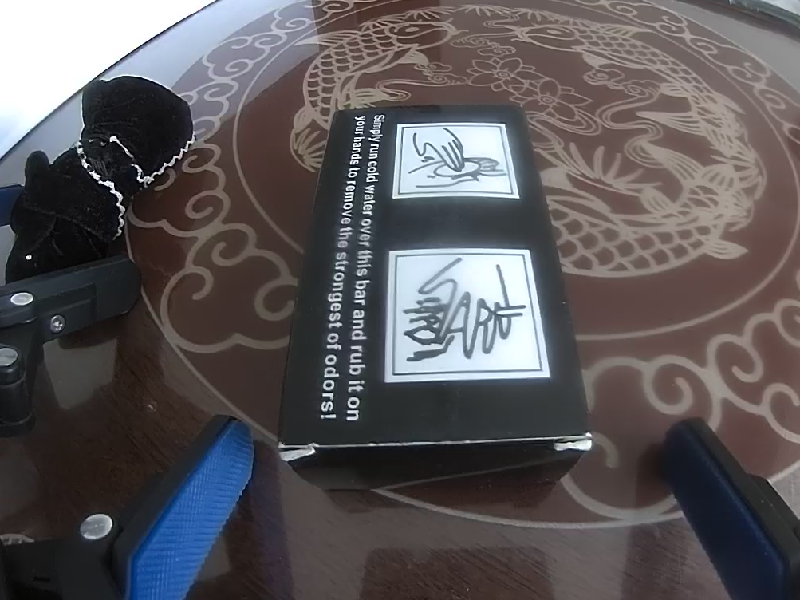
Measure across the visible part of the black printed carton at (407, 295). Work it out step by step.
Real span: about 5.4 cm
Opposite edges: (297, 302), (563, 287)
Span in pixels = sqrt((563 - 297)^2 + (302 - 287)^2) = 266 px
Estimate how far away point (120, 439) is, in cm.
11.0
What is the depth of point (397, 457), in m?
0.084
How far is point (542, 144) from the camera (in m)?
0.179
